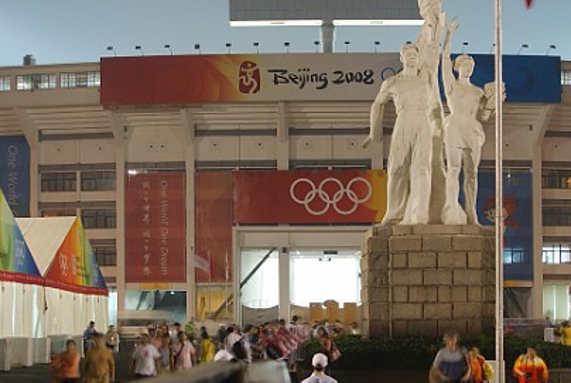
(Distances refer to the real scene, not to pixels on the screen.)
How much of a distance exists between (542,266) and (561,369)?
4247 centimetres

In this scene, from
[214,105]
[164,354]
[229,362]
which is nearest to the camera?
[229,362]

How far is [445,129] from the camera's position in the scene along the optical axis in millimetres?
25758

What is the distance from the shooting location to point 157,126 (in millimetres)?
66445

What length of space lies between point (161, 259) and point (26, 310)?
3134 cm

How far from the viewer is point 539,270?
65.8 metres

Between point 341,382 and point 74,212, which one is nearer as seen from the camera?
point 341,382

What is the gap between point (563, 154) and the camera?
67220 mm

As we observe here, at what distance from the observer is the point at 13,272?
30.9m

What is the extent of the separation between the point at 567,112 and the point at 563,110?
0.41m

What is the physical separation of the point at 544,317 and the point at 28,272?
39.9 m

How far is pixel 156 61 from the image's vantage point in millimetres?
63198

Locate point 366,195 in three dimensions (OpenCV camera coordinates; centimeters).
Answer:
(466, 25, 6147)

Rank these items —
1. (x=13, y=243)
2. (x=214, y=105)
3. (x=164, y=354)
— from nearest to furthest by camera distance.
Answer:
(x=164, y=354) → (x=13, y=243) → (x=214, y=105)

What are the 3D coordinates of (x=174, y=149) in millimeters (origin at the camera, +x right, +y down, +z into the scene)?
(-6780, -2580, 66280)

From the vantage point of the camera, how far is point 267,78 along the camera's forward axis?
208 ft

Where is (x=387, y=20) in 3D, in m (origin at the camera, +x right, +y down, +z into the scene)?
(6.63, -11.03, 69.89)

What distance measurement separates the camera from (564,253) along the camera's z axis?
67035 millimetres

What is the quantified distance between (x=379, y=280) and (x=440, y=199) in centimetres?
255

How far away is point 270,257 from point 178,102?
10554 millimetres

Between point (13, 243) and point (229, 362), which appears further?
point (13, 243)

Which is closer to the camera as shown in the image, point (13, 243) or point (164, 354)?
point (164, 354)

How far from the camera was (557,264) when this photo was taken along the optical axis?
66.8 m
